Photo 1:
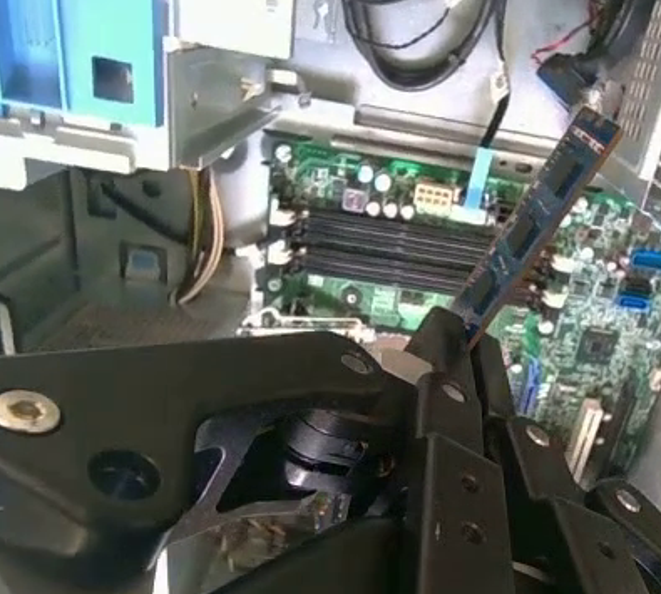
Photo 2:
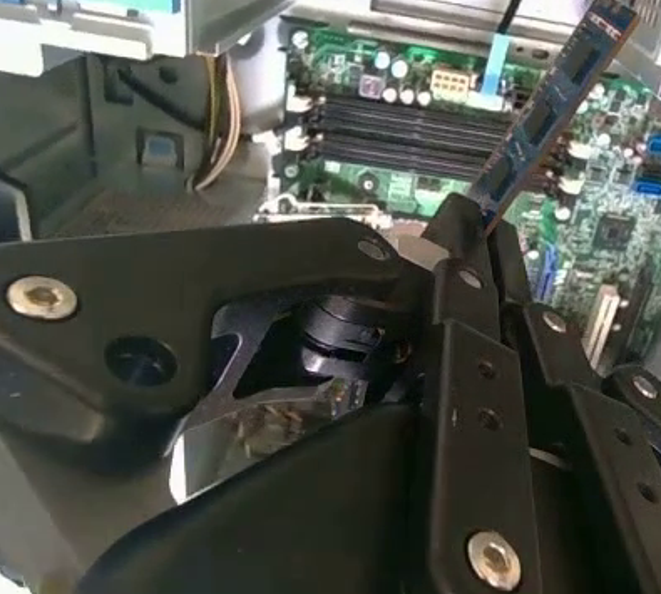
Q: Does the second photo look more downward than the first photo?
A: yes
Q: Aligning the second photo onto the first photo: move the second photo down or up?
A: down
